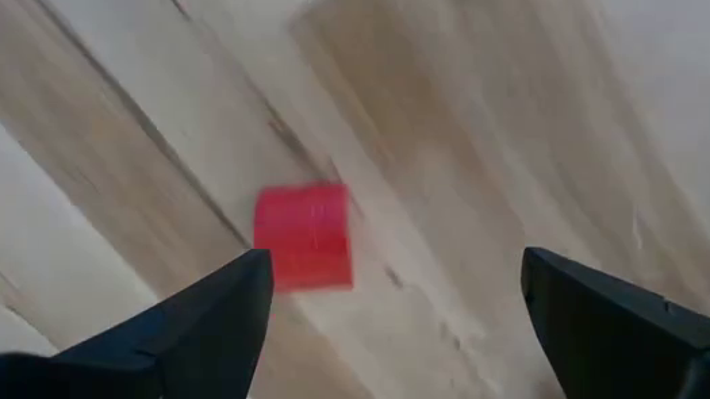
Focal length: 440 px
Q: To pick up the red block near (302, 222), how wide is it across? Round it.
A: 0.03 meters
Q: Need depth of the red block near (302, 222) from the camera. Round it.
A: 0.14 meters
